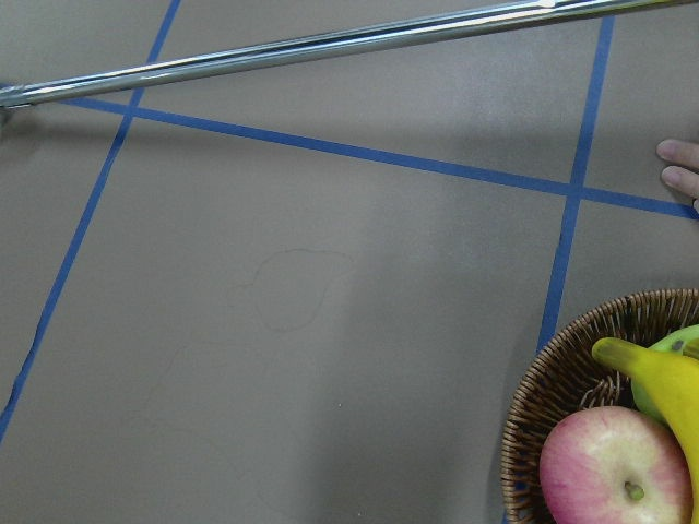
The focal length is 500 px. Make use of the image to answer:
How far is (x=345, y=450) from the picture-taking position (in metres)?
0.34

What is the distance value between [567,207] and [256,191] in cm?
24.4

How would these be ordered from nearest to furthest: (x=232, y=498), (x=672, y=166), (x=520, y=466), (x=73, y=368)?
(x=520, y=466) → (x=232, y=498) → (x=73, y=368) → (x=672, y=166)

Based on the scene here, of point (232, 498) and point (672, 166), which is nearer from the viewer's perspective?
point (232, 498)

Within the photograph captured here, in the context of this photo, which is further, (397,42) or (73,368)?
(397,42)

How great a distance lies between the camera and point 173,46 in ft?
1.41

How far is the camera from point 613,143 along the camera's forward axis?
409mm

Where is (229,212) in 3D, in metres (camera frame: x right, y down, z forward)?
(-0.093, -0.037, 0.390)

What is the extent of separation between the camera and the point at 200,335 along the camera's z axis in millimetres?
364

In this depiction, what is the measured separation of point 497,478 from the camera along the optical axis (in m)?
0.34

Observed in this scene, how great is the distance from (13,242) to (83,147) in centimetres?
9.0

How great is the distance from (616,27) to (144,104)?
41.0 centimetres

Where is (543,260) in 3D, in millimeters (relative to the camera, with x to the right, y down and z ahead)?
(146, 0, 382)

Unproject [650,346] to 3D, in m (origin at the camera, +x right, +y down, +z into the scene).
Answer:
(0.185, 0.053, 0.310)

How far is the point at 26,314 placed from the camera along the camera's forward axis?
14.47 inches

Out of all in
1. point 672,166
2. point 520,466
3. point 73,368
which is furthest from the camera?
point 672,166

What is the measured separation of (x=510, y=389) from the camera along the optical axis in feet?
1.16

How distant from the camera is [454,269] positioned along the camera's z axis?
14.93 inches

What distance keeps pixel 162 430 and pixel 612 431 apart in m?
0.28

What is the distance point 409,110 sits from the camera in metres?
0.41

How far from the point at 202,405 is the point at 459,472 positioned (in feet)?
0.59

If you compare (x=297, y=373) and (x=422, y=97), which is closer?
(x=297, y=373)

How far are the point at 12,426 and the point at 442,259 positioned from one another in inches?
12.86
